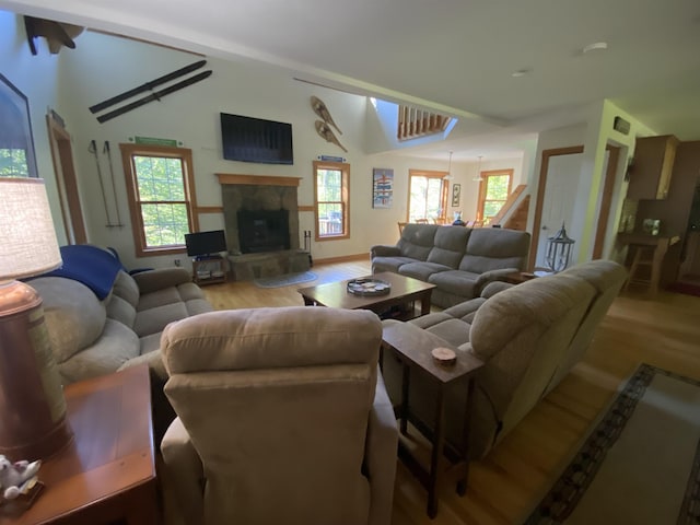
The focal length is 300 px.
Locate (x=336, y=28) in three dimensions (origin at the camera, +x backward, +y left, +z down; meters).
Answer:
(-2.00, 0.09, -1.58)

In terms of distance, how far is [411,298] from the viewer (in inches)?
105

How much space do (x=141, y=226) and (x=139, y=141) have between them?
120 cm

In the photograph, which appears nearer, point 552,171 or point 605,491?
point 605,491

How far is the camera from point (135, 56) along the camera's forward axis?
4008mm

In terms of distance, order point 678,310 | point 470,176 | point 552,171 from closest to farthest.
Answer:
point 678,310 < point 552,171 < point 470,176

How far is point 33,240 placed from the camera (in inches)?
30.7

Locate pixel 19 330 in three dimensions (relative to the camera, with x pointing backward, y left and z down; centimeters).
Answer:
(-75, 84, 17)

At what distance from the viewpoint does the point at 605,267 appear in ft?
5.36

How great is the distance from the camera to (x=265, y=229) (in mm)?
5301

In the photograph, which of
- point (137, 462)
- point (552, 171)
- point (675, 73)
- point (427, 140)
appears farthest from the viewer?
point (427, 140)

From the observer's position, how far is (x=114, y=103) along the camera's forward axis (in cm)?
393

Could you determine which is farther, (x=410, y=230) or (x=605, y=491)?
(x=410, y=230)

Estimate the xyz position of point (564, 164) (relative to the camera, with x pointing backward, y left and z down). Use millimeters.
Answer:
(-4094, -2971, -1353)

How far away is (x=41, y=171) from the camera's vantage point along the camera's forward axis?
7.77ft

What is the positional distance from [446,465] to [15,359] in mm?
1536

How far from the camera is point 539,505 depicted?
1270mm

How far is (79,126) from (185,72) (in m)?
1.56

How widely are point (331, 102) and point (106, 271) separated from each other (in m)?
5.04

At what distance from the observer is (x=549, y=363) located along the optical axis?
4.49 feet

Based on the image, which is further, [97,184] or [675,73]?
[97,184]

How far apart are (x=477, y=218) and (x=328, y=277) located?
5569mm

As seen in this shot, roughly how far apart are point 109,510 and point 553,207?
5155 millimetres
